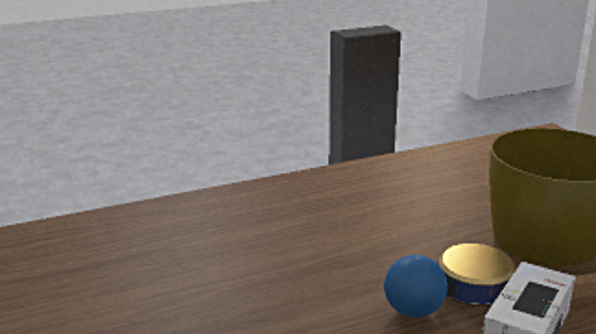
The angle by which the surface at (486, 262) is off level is 0°.
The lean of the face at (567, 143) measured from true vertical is 3°.
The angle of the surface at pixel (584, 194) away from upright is 3°.
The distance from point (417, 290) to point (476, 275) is 3in.
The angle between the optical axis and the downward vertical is 66°.
